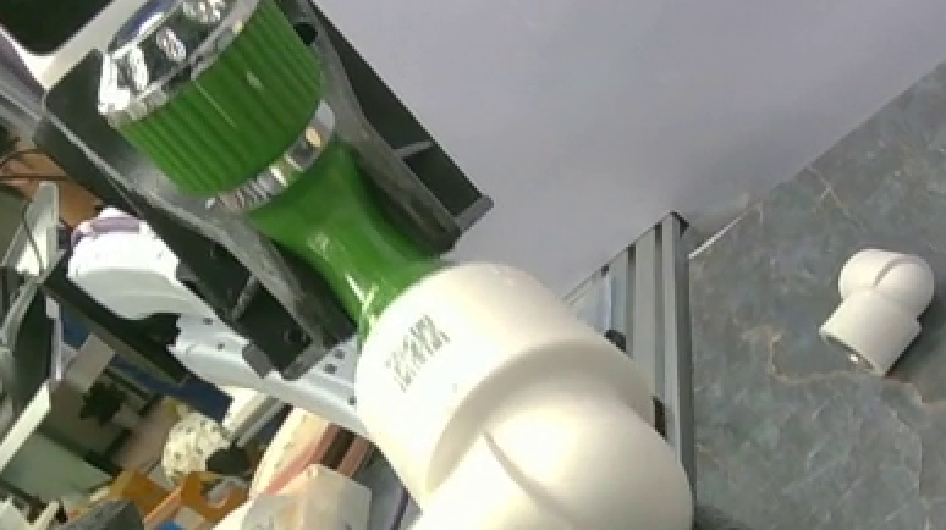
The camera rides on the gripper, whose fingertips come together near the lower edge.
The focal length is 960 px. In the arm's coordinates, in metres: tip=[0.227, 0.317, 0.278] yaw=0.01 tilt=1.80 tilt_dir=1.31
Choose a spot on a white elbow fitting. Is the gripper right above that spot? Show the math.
White elbow fitting: at (531, 494)
Where the gripper would land: below the picture
Error right in the picture ≈ 0.029 m
Error up in the picture ≈ -0.029 m, ignoring height (the point only appears above the landing spot because of the viewpoint)
Picture right, in the arm's axes = (cos(yaw), sin(yaw)) = (cos(0.01), sin(0.01)) = (1.000, 0.010)
Picture up, in the arm's axes = (-sin(yaw), cos(yaw)) = (-0.010, 1.000)
Move = error right · picture right + error up · picture up = 0.029 · (1.000, 0.010) + (-0.029) · (-0.010, 1.000) = (0.029, -0.029) m
Target = tip + move = (0.227, 0.317) + (0.029, -0.029) = (0.256, 0.288) m
Distance to move = √(0.029² + (-0.029)²) = 0.041 m
Lined up (within 0.02 m)? 0.041 ≥ 0.02, so no
